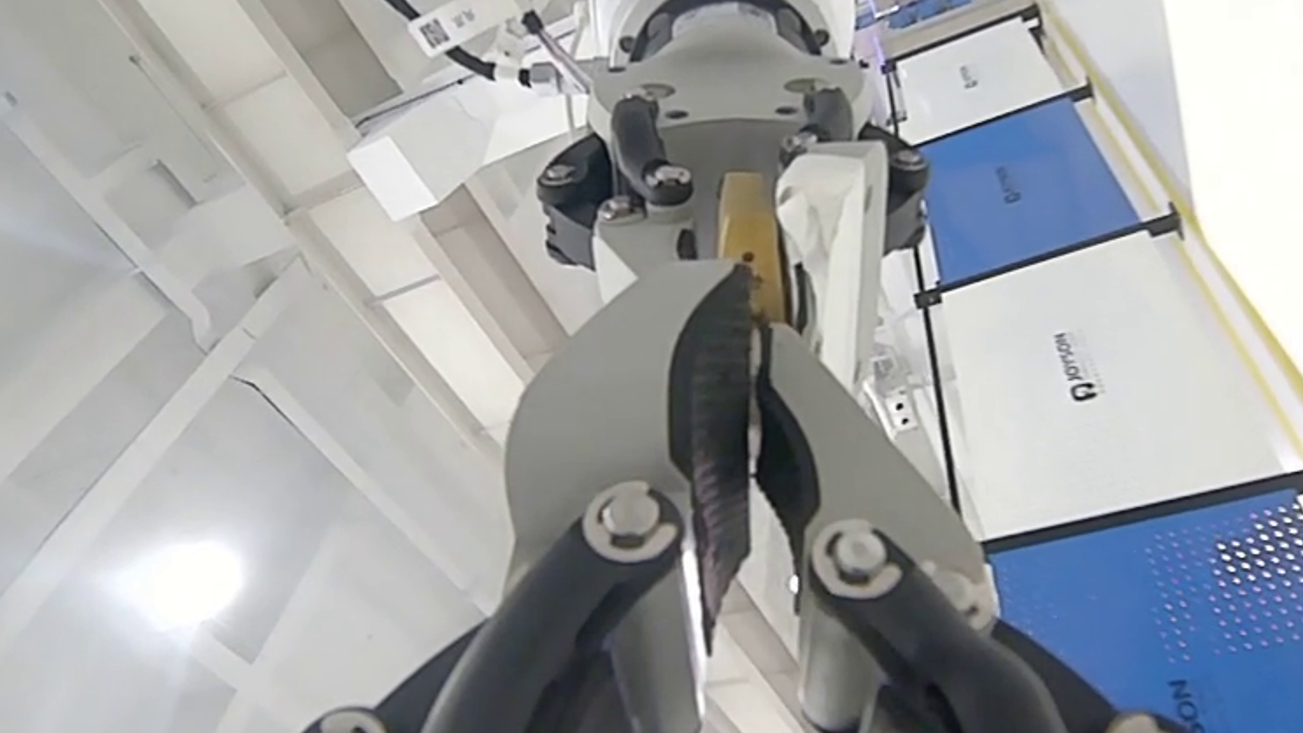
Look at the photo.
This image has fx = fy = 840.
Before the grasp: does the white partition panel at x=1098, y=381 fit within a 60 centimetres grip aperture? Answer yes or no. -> no
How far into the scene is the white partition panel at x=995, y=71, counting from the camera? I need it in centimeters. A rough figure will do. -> 496
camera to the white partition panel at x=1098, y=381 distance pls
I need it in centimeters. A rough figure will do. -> 299
